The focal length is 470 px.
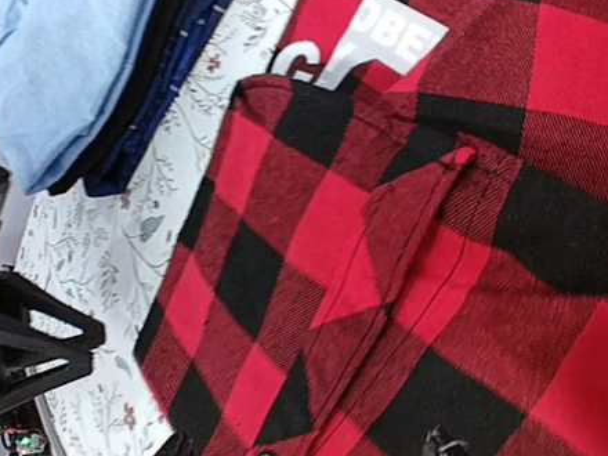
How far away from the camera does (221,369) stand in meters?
0.20

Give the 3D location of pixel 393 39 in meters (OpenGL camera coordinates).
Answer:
(0.038, 0.080, -0.187)

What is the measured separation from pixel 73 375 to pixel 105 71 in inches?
7.63

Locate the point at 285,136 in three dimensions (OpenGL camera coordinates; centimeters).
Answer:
(-0.8, 3.8, -19.0)

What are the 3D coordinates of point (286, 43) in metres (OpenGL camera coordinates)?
(-0.009, 0.096, -0.233)

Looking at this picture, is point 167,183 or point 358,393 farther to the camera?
point 167,183

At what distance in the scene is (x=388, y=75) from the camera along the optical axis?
0.19 m

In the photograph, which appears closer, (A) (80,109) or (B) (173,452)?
(B) (173,452)

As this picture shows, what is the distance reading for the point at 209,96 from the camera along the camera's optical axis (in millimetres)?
292

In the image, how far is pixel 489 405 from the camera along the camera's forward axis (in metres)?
0.12

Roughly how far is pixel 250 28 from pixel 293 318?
19.0 centimetres

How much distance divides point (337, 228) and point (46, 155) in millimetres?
236

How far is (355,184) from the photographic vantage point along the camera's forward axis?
0.16 m

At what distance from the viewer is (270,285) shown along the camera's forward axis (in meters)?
0.19

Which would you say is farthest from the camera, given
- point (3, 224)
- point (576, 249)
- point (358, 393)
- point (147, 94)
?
point (3, 224)

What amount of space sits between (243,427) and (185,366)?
0.180ft

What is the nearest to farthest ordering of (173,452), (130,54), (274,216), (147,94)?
(173,452) → (274,216) → (130,54) → (147,94)

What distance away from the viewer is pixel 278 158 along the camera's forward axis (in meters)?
0.19

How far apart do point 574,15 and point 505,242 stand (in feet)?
0.27

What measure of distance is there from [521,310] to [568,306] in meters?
0.01

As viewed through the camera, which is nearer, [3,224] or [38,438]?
[38,438]

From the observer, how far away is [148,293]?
0.30 metres

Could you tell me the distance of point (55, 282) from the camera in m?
0.43
